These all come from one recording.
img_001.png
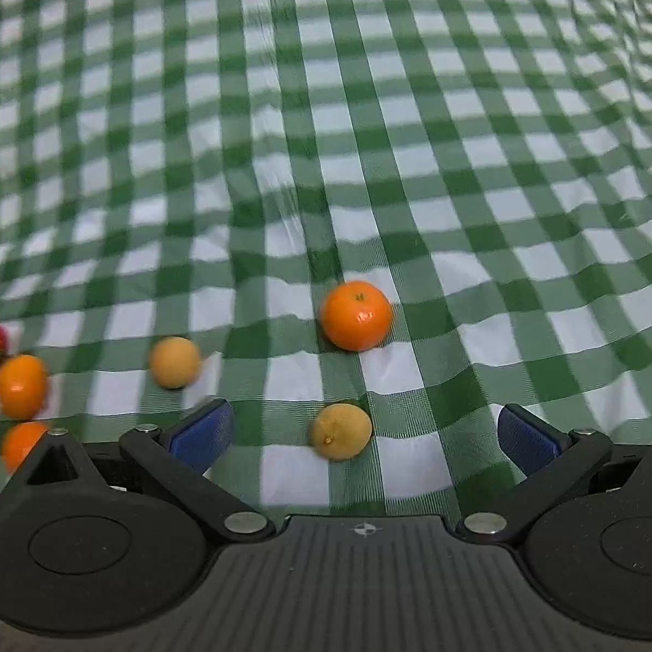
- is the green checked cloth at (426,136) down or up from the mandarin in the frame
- Up.
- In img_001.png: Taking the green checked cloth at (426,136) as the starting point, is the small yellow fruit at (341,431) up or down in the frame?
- Down.
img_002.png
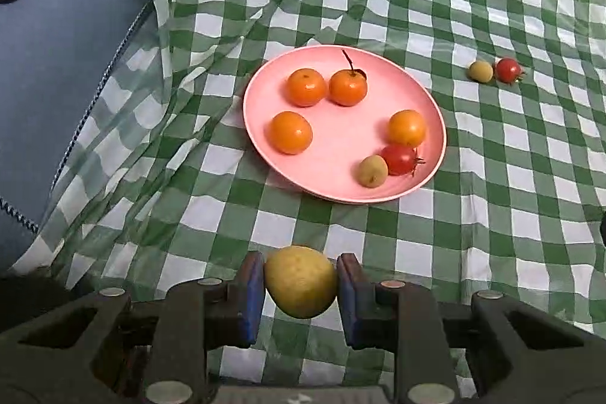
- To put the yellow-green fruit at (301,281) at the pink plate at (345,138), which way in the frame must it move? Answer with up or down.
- Up.
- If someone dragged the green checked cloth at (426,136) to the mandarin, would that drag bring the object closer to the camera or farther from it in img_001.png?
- Closer.
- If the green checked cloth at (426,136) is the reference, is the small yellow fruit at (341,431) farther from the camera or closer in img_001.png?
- Closer.
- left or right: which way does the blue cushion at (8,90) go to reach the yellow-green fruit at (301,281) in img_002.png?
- Right.
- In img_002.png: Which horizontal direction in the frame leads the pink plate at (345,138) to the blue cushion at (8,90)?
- Left.
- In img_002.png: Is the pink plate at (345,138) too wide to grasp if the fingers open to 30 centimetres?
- No.
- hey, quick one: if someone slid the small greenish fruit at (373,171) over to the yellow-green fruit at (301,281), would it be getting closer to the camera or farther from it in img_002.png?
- Closer.
